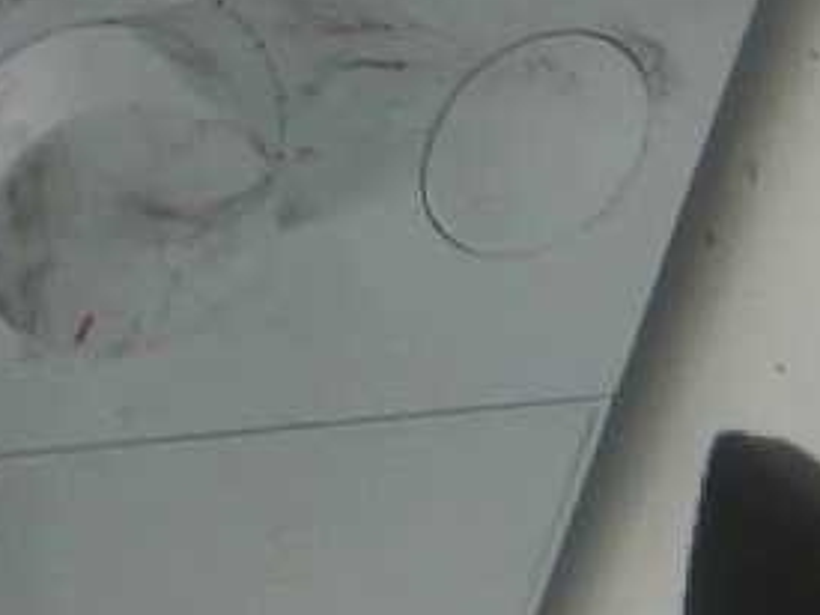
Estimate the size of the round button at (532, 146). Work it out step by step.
True size ≈ 3.5 cm
Edge pixels: (445, 234), (625, 54)
Apparent size = sqrt((625 - 445)^2 + (234 - 54)^2) = 255 px
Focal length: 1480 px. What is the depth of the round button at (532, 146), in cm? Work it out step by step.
Depth = focal length * true size / apparent size = 1480 * 3.5 / 255 = 20.3 cm
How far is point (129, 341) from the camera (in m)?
0.181
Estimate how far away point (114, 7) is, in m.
0.174
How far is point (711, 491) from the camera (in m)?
0.115
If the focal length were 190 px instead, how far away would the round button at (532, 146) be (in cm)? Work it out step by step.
Depth = focal length * true size / apparent size = 190 * 3.5 / 255 = 2.6 cm
